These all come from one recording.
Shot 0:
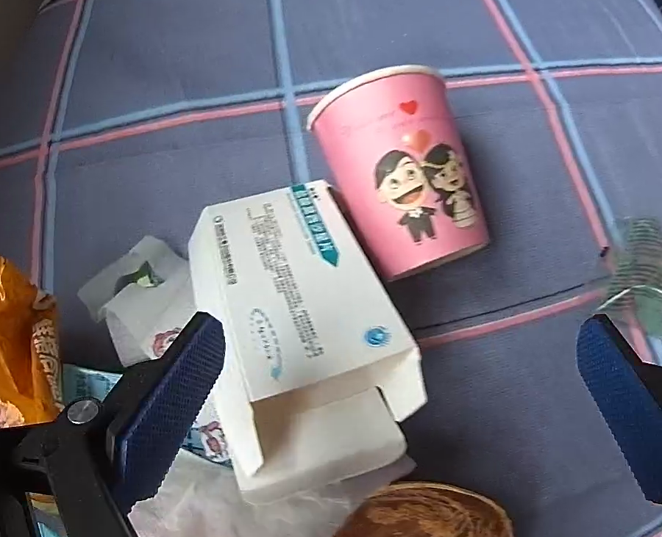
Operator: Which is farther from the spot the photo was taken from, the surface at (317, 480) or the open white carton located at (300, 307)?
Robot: open white carton located at (300, 307)
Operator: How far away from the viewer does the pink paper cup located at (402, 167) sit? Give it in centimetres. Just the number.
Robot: 18.3
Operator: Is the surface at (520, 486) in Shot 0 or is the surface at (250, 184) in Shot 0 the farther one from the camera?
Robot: surface at (250, 184) in Shot 0
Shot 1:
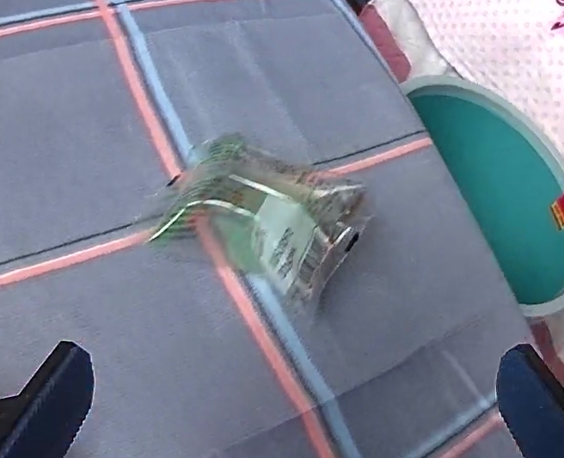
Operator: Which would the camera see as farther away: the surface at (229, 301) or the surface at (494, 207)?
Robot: surface at (494, 207)
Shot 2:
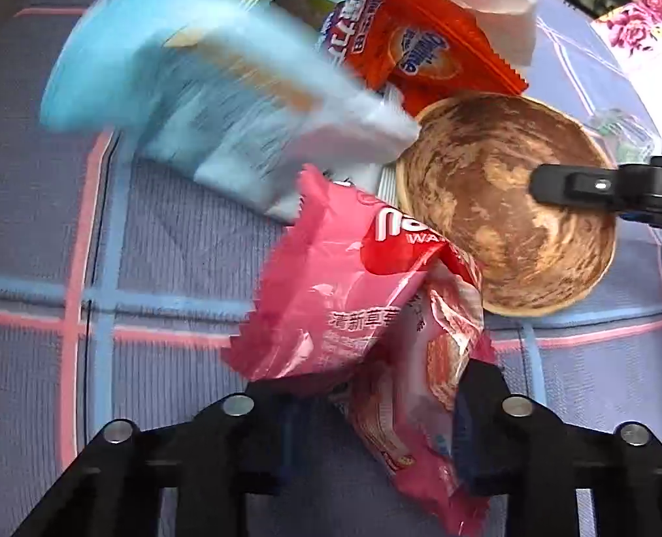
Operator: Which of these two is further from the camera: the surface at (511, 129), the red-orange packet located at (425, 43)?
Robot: surface at (511, 129)
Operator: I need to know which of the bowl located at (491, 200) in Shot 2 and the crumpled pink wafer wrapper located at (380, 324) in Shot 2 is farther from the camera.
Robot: bowl
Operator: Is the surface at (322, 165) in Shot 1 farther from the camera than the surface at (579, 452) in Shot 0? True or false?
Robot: true
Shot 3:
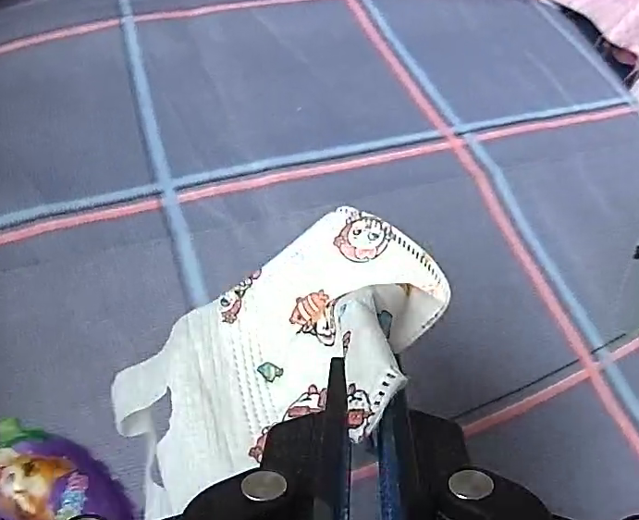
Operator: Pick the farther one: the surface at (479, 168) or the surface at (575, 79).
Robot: surface at (575, 79)
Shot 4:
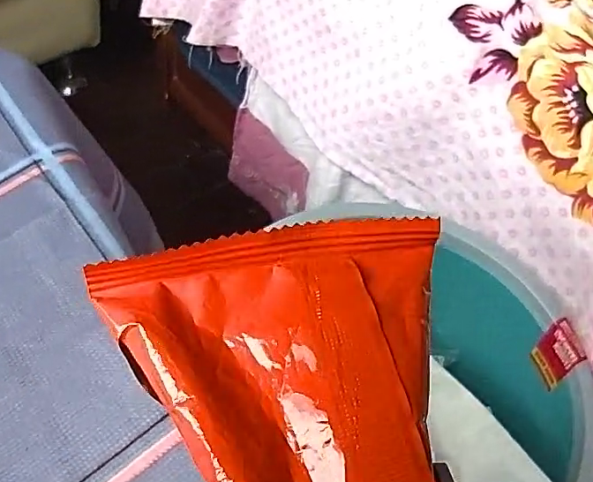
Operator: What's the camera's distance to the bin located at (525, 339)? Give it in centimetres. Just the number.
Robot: 32.6
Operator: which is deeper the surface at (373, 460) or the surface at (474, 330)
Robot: surface at (474, 330)
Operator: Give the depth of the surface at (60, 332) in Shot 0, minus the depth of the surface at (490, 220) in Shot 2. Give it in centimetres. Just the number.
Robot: 4.7
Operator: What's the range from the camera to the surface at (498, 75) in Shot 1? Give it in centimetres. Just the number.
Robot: 51.9
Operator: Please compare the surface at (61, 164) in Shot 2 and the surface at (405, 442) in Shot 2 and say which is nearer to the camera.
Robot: surface at (405, 442) in Shot 2
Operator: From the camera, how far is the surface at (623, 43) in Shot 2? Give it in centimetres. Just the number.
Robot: 56.3
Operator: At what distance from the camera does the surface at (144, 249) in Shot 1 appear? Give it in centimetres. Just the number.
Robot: 23.8
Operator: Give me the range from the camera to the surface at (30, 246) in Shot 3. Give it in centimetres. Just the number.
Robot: 25.3
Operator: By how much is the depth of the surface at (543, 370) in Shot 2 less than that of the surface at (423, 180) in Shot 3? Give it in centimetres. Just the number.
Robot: 14.9
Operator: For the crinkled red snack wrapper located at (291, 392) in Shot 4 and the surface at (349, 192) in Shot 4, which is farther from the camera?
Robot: surface at (349, 192) in Shot 4
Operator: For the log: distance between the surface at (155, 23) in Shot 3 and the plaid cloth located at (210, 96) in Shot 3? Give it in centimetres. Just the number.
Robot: 8.9
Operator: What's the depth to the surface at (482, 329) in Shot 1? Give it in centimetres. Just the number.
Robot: 27.5
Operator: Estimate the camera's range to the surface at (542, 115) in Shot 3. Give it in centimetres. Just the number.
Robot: 35.0
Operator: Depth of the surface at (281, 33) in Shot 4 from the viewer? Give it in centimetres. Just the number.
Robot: 44.4
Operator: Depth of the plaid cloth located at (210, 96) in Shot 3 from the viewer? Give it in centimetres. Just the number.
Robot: 32.1
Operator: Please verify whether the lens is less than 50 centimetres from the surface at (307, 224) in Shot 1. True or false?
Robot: true
